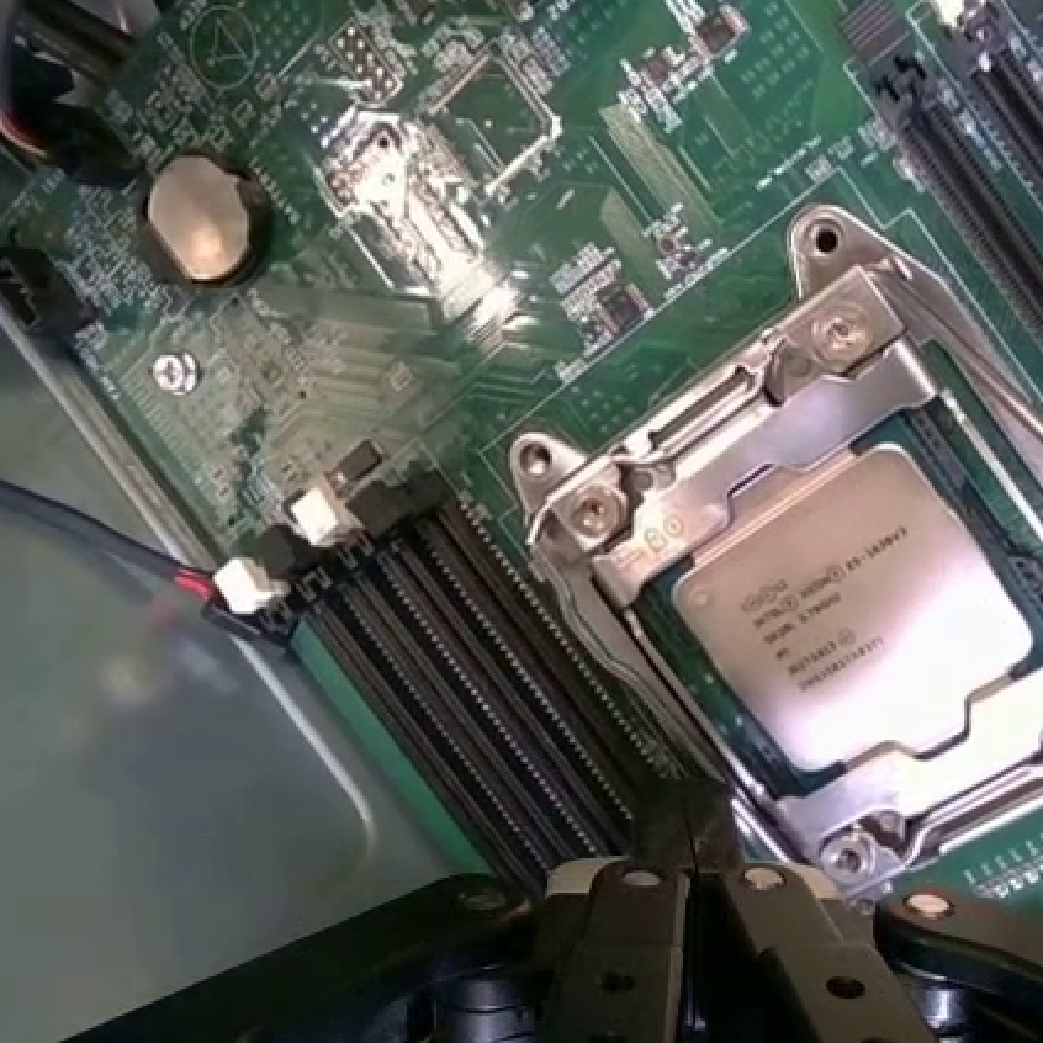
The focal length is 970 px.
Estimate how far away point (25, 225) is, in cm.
17.8
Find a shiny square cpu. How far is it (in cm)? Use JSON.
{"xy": [886, 615], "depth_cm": 14.5}
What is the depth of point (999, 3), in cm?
11.8
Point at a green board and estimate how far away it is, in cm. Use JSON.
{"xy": [558, 225], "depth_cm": 15.2}
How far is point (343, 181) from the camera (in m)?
0.160
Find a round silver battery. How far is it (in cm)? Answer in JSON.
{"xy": [205, 220], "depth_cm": 16.2}
